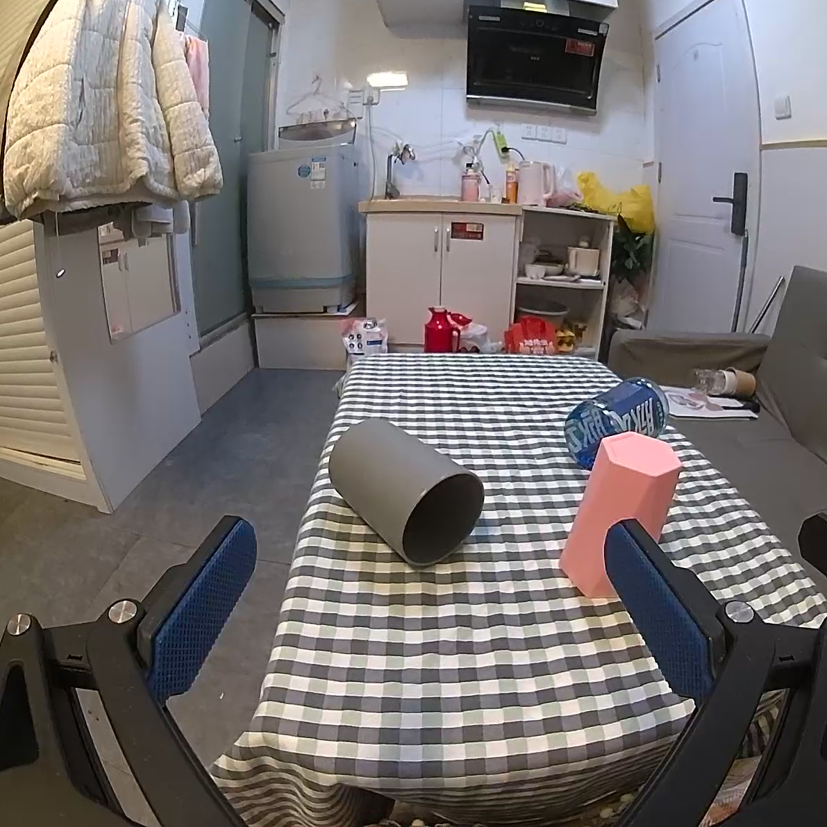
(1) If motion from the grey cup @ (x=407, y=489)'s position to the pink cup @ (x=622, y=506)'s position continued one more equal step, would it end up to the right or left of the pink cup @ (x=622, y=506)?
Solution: Right
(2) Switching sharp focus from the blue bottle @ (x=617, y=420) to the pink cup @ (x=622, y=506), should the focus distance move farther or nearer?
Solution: Nearer
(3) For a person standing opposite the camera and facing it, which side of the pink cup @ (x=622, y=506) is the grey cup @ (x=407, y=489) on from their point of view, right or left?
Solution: Right
